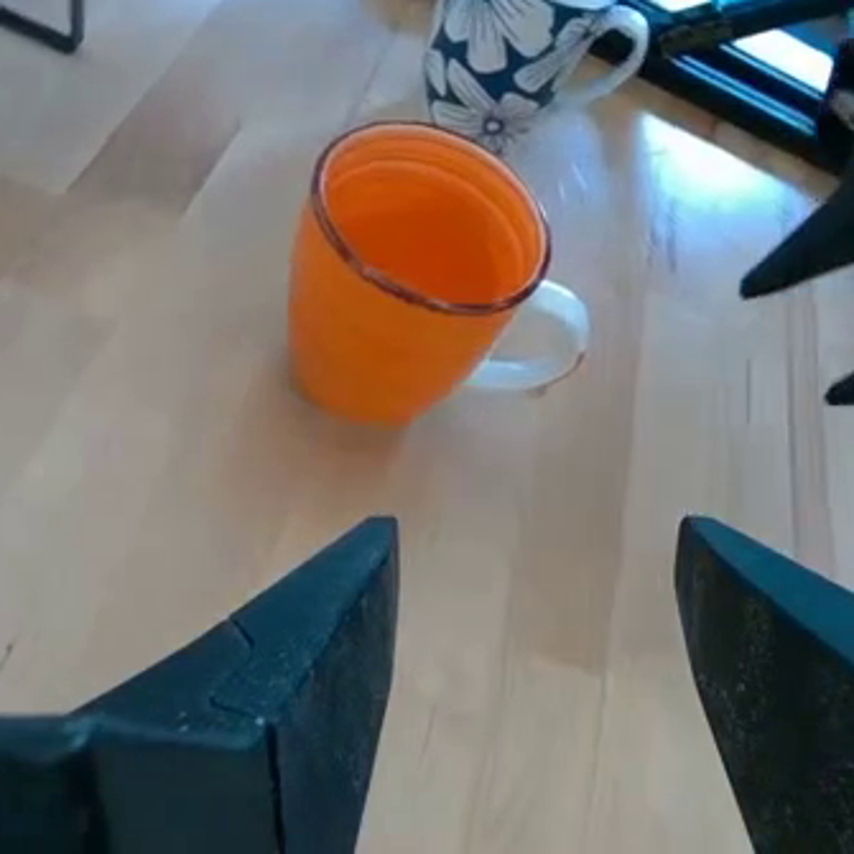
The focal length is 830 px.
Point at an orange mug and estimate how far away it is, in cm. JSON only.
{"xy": [419, 251], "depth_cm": 33.2}
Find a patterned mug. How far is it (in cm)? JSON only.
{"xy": [528, 8], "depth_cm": 40.3}
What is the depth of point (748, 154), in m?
0.605
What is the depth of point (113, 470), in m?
0.306
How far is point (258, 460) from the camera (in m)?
0.330
